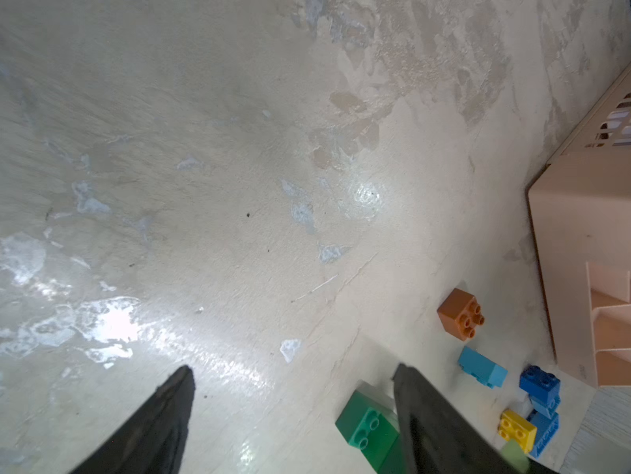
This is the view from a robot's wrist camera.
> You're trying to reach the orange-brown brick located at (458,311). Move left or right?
right
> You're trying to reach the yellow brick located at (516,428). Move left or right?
right
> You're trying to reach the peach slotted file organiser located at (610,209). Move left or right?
right
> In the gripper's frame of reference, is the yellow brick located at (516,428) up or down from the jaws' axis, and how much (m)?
down 0.278
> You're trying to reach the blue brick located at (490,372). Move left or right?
right
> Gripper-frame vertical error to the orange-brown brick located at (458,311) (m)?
down 0.082
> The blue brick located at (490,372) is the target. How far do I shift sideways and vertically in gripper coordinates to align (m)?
right 0.187, then down 0.147
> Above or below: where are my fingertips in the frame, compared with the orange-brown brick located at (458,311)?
below
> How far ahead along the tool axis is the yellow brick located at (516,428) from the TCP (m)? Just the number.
0.133
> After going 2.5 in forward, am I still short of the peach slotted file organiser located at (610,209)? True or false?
true
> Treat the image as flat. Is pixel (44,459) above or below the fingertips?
below
